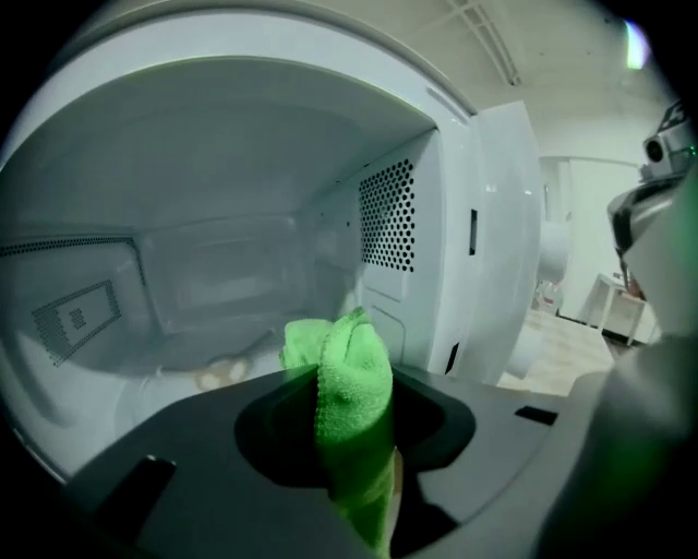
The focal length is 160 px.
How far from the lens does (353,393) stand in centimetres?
6.6

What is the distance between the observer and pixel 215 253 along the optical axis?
0.234 metres

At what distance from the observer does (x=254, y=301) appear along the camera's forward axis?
0.276 meters

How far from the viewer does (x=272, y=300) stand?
28.8 centimetres

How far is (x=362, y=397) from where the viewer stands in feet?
0.215

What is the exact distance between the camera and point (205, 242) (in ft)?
0.727

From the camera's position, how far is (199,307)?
0.232m

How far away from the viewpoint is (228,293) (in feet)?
0.837
